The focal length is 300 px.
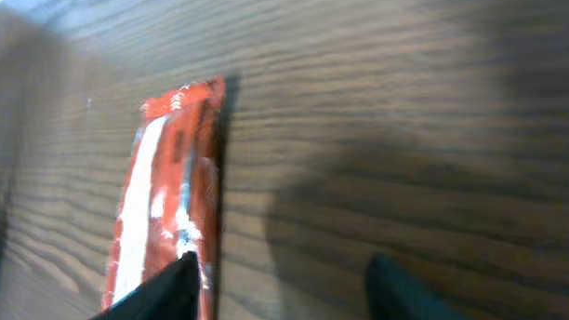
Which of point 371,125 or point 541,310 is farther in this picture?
point 371,125

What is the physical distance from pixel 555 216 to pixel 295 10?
0.121 m

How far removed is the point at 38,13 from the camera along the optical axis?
353 millimetres

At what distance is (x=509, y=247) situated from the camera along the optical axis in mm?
80

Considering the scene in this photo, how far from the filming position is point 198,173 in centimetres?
12.5

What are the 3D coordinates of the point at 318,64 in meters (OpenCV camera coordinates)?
(0.014, -0.039, 0.125)

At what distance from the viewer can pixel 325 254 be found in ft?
0.350

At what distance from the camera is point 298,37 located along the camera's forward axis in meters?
0.133

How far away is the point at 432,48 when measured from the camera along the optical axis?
0.101 metres

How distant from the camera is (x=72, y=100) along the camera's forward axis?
0.252 m

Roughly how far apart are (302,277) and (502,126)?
0.263 ft

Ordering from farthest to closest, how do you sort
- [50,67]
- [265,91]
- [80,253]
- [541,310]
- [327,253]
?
[50,67]
[80,253]
[265,91]
[327,253]
[541,310]

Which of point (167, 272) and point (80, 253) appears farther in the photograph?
point (80, 253)

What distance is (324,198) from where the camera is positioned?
0.111m

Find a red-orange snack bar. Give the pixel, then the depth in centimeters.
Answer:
(168, 198), 12.6 centimeters

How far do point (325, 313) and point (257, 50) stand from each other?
0.383ft

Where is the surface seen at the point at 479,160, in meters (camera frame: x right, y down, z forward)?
(0.057, 0.000, 0.088)

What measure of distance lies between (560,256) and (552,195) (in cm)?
1.5
